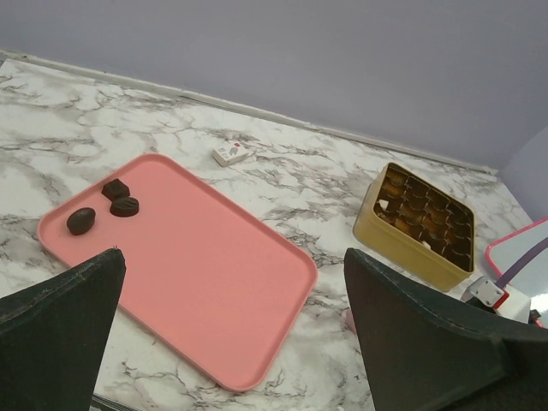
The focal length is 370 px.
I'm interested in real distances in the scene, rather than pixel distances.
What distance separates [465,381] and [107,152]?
546mm

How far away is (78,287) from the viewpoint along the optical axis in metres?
0.10

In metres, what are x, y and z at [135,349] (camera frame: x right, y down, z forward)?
(-0.141, 0.147, 0.365)

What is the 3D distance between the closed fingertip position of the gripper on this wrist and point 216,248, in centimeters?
34.3

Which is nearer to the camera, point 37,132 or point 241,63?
point 37,132

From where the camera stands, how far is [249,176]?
60.9 centimetres

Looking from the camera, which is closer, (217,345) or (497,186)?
(217,345)

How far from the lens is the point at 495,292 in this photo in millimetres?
342

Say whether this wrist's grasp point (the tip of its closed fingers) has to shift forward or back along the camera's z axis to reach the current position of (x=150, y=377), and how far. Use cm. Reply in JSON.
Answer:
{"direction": "forward", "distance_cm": 20.6}

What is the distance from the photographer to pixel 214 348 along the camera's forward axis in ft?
1.30

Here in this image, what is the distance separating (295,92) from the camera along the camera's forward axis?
0.76m

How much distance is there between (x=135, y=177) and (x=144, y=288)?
0.17m

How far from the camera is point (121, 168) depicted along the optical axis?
50.0cm

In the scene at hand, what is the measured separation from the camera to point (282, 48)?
0.68 meters

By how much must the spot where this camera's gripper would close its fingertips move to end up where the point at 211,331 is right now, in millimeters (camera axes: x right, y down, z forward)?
(-53, 120, 260)

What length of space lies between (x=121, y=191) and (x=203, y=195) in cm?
11.7

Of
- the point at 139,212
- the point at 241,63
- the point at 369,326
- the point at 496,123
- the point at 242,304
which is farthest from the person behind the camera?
the point at 496,123

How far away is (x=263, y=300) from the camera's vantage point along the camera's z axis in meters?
0.46

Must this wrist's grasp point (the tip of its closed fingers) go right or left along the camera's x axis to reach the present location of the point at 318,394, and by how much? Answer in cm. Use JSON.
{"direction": "right", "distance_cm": 6.5}

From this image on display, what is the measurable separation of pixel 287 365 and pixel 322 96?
1.788ft

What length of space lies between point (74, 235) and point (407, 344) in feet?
1.38

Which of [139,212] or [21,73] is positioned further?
[21,73]

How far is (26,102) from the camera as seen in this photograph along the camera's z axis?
1.733ft

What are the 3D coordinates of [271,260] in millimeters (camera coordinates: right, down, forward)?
(-4, 75, 507)

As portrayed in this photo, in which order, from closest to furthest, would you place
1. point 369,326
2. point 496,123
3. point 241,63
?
1. point 369,326
2. point 241,63
3. point 496,123

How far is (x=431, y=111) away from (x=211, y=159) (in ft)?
1.73

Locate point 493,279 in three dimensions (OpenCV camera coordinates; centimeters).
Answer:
(38.9, 13.2, 67.8)
